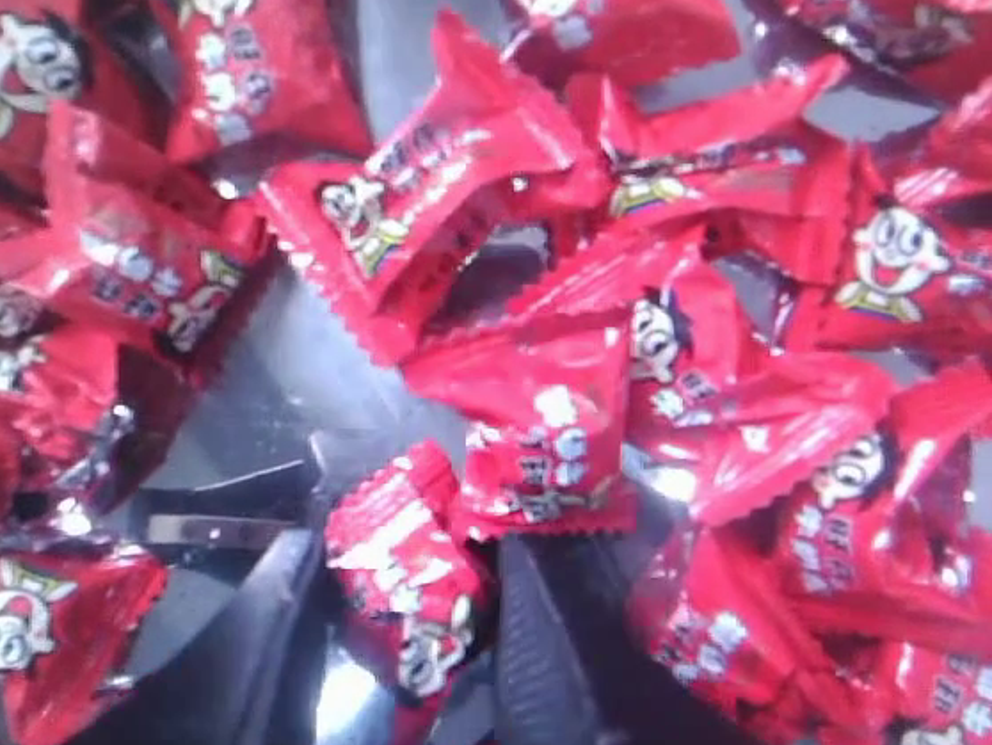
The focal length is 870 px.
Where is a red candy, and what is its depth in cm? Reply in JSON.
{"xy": [381, 230], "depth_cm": 11.7}
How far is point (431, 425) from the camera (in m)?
0.134
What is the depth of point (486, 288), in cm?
13.1
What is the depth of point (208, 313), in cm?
12.2
